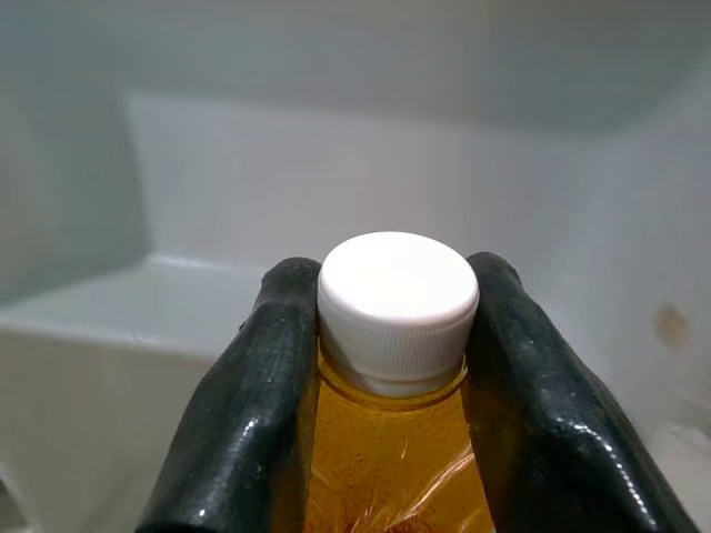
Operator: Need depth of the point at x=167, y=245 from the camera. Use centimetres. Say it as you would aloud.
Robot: twenty-three centimetres
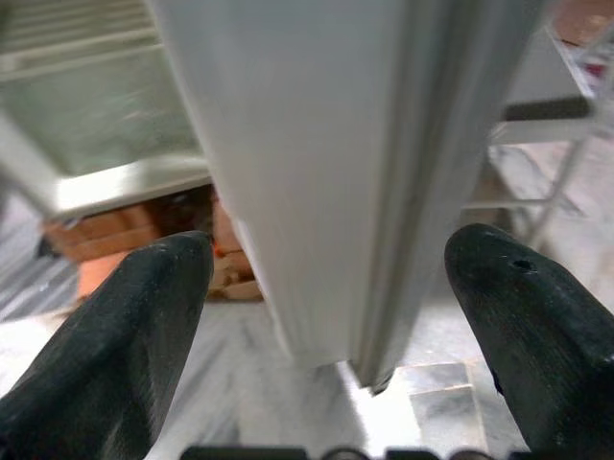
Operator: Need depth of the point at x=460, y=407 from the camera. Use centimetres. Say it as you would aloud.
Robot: seventy-three centimetres
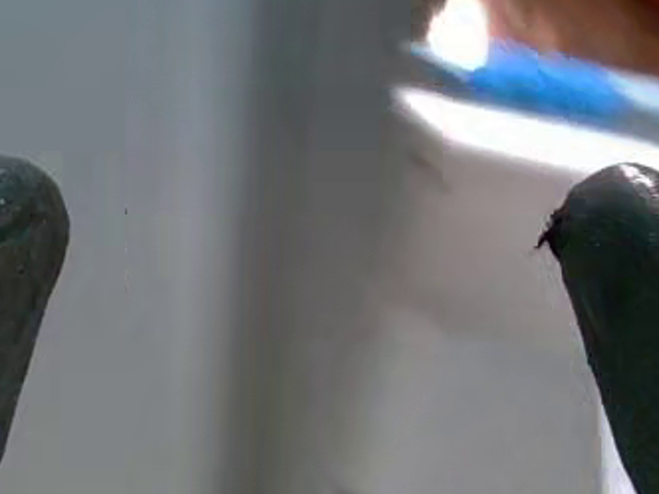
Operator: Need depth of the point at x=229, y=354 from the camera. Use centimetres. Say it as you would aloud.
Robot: twenty centimetres
